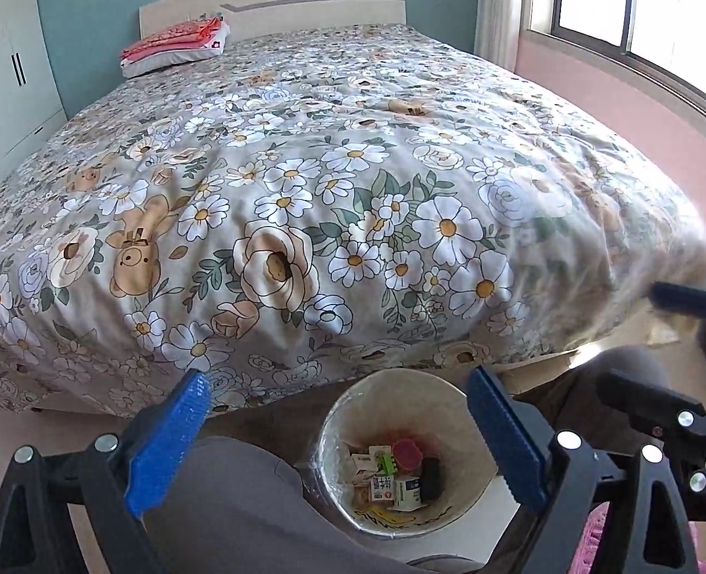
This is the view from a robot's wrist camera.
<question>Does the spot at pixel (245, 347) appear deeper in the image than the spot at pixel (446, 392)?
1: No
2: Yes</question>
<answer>1: No</answer>
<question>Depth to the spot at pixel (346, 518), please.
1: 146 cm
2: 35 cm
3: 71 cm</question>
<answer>2: 35 cm</answer>
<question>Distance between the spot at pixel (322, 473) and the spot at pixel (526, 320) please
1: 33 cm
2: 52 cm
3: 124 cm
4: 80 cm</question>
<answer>1: 33 cm</answer>
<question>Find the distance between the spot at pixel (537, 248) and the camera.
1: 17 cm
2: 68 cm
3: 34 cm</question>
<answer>3: 34 cm</answer>
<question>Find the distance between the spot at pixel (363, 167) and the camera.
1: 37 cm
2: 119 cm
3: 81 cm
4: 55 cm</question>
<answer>1: 37 cm</answer>
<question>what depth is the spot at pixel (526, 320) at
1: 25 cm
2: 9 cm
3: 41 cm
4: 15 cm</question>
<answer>3: 41 cm</answer>
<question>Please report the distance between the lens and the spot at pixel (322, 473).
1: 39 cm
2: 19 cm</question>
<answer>1: 39 cm</answer>
